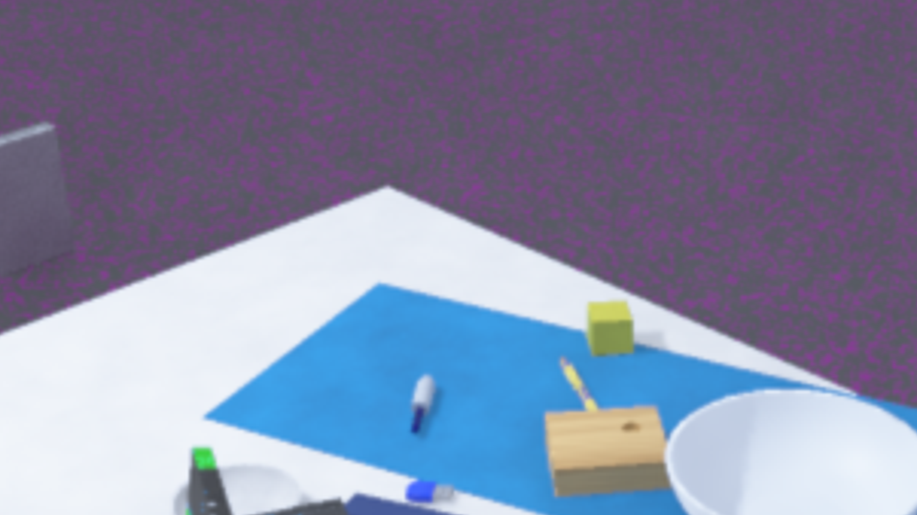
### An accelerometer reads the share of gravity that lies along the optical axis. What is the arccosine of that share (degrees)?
approximately 64°

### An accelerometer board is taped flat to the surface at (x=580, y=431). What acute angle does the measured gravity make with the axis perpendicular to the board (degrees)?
approximately 0°

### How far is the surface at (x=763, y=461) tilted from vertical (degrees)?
approximately 52°

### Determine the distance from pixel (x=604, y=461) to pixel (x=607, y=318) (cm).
approximately 18 centimeters

